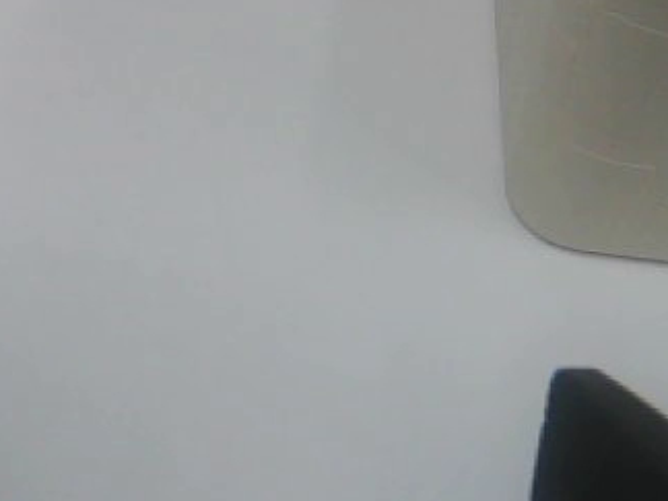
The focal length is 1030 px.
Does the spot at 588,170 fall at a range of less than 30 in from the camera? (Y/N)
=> Y.
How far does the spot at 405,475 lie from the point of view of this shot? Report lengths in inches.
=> Around 15.5 in.
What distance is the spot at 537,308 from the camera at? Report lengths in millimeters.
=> Around 447 mm.
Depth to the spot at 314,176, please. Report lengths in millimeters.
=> Around 478 mm.
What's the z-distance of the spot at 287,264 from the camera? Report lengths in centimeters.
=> Around 44.6 cm.
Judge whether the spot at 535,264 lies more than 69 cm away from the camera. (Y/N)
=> N.
